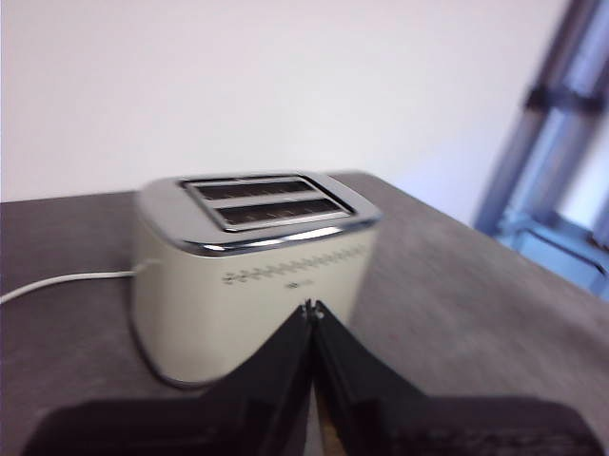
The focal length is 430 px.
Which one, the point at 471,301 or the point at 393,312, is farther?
the point at 471,301

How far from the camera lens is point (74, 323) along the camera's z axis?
490 mm

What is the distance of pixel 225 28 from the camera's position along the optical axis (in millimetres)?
774

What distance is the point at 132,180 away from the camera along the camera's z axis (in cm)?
81.2

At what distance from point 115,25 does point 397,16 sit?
0.619m

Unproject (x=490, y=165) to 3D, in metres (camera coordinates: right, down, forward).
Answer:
(0.632, -0.223, 1.535)

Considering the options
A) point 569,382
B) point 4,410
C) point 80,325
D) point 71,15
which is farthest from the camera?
point 71,15

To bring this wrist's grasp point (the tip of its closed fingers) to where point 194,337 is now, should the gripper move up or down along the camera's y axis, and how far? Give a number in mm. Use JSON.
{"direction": "down", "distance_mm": 73}

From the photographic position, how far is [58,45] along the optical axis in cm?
63.0

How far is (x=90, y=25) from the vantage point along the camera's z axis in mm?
642

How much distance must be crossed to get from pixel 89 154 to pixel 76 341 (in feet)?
1.265

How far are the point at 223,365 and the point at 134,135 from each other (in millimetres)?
508

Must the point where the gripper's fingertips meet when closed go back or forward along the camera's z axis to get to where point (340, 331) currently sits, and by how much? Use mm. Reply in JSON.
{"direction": "back", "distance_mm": 24}

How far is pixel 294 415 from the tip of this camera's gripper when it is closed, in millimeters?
40

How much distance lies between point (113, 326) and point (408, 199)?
29.79 inches

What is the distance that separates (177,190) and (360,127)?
2.459 feet

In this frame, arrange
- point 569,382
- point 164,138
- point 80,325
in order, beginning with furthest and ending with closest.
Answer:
point 164,138, point 569,382, point 80,325

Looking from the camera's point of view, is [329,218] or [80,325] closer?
[329,218]

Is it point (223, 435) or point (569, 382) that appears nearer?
point (223, 435)

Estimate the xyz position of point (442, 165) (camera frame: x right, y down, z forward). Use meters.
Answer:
(0.417, -0.200, 1.377)

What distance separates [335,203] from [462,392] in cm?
27.4

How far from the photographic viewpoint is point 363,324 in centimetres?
59.7

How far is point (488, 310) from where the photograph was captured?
27.30 inches

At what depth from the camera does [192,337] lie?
39.6 centimetres

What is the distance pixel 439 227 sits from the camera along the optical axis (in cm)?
95.0

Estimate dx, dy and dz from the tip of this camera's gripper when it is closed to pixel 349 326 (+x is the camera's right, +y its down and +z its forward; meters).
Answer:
(0.052, 0.106, 0.454)

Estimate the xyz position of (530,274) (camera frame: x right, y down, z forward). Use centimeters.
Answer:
(42.0, 8.8, 83.5)
